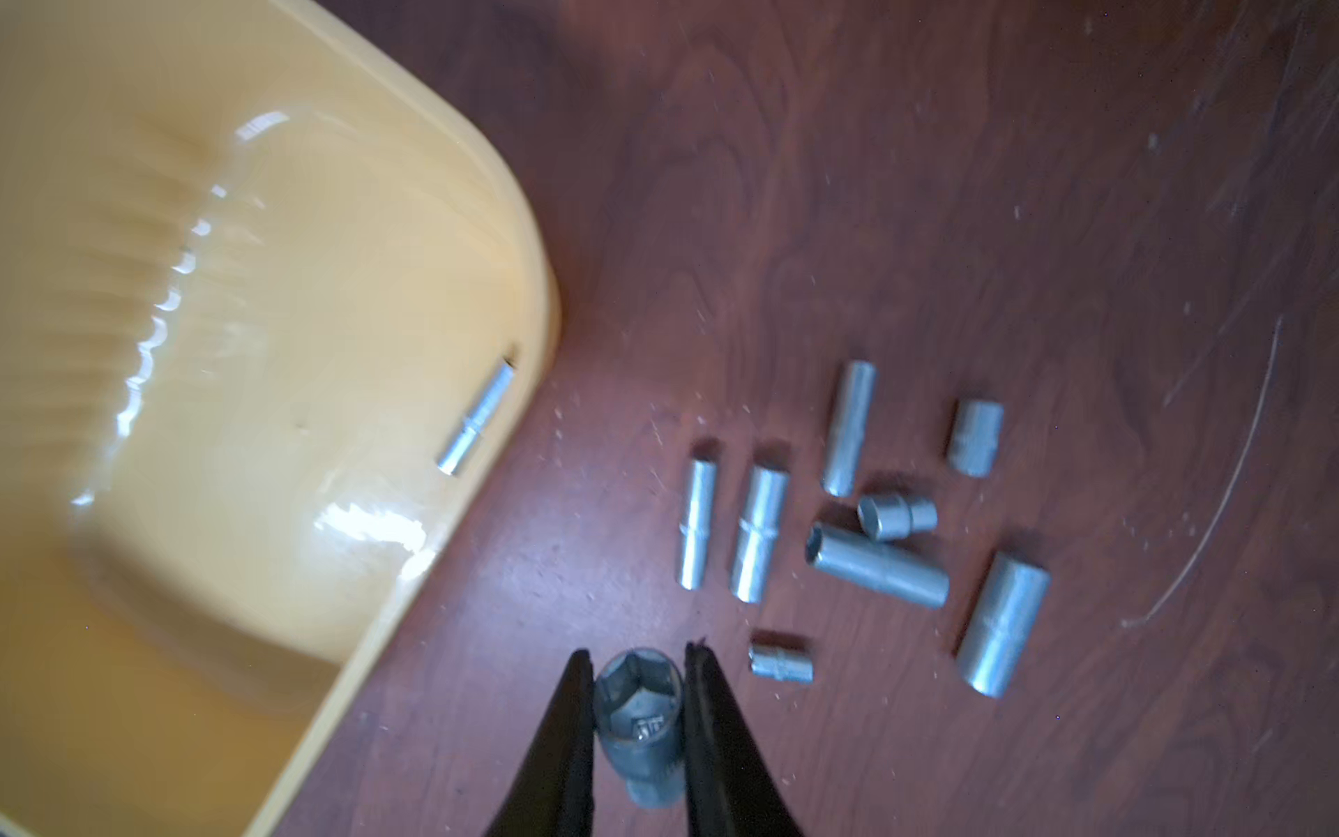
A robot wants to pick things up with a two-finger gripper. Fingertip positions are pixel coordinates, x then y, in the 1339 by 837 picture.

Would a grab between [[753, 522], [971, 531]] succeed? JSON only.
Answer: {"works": false, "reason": "blocked"}

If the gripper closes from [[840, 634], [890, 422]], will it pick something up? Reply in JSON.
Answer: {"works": true}

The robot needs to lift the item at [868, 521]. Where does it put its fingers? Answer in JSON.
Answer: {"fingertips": [[853, 605], [906, 456]]}

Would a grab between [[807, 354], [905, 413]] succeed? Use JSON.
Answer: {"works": true}

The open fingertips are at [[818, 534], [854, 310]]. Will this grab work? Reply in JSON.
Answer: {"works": false, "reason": "blocked"}

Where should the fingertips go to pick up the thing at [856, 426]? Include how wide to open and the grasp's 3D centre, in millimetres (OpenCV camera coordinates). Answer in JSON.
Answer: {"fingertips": [[797, 417], [886, 436]], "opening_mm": 34, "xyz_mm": [71, 5, 175]}

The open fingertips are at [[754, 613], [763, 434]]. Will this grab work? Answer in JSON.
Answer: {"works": true}

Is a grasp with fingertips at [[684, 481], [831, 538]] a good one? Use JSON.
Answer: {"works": false, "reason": "blocked"}

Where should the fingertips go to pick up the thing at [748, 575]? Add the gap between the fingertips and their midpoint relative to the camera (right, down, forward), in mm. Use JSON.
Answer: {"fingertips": [[746, 626], [770, 420]], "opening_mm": 77, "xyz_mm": [41, 41, 181]}

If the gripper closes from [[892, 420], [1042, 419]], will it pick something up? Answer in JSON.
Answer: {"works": true}

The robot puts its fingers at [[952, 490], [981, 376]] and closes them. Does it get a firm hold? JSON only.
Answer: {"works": true}

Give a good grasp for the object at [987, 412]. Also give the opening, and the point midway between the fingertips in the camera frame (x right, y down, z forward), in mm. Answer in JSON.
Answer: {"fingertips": [[918, 429], [1014, 439]], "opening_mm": 35, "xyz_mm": [116, 7, 172]}

